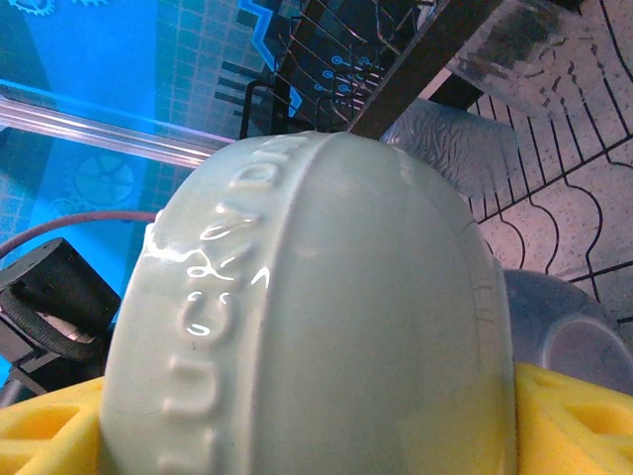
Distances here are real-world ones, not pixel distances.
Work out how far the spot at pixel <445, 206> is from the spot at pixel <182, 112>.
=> Around 82 cm.
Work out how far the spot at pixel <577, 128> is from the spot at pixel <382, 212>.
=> Around 34 cm.
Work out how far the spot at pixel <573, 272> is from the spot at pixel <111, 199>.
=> Around 86 cm.
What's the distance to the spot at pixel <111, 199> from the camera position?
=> I'd say 85 cm.
